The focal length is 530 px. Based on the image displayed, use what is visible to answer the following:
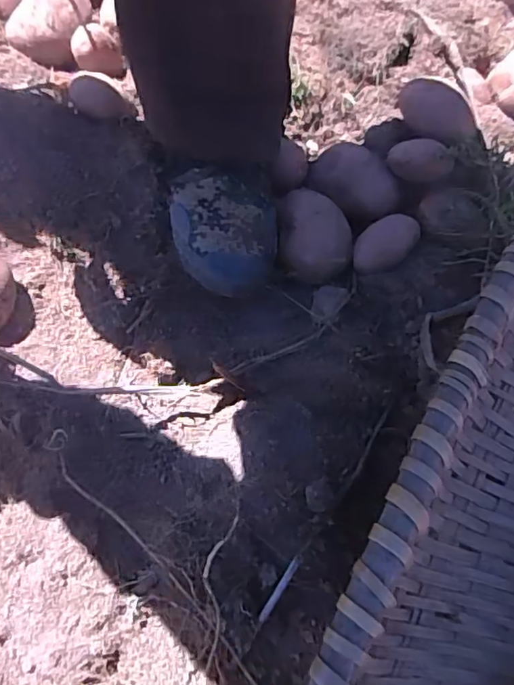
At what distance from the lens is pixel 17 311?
0.464 m

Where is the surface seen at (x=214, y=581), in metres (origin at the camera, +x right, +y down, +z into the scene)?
(-0.028, 0.158, 0.343)

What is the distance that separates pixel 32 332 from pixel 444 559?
0.375 meters

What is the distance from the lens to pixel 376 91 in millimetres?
531

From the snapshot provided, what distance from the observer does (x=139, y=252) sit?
18.82 inches

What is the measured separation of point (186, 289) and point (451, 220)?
0.242m

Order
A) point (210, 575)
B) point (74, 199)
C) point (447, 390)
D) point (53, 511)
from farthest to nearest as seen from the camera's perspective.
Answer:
point (74, 199)
point (53, 511)
point (210, 575)
point (447, 390)

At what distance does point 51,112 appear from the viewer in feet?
1.704

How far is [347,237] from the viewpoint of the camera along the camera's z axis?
48.0 cm

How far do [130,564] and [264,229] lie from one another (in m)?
0.287

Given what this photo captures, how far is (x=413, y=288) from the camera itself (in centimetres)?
45.9

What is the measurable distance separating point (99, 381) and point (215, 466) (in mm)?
136

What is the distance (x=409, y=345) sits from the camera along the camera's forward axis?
1.432 ft

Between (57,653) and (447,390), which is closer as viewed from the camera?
(447,390)

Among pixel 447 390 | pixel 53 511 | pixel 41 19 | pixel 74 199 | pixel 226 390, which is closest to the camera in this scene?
pixel 447 390

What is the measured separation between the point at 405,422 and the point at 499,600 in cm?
14.5

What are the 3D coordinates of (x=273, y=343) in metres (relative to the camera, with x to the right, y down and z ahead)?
(0.014, 0.002, 0.455)

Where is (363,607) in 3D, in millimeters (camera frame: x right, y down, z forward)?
(47, 115, 225)

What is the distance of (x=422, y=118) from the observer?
0.505m

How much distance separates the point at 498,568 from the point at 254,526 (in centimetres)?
15.4

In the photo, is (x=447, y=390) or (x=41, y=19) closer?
(x=447, y=390)

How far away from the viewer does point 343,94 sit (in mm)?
536

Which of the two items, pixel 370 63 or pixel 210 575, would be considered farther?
pixel 370 63
